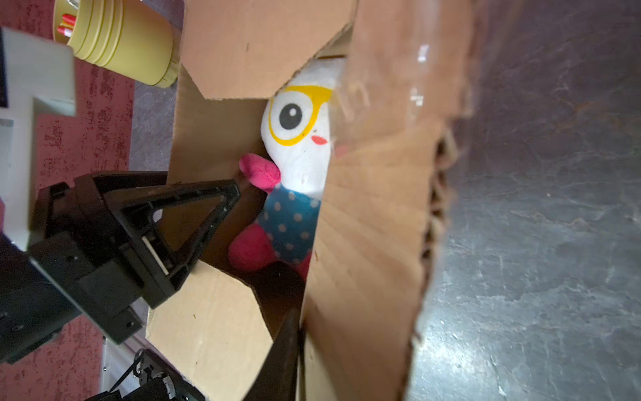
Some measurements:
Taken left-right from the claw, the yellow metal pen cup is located 271 millimeters to the left.
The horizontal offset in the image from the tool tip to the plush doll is 15 millimeters to the left.
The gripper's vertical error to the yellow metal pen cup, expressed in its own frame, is 130 millimeters up.
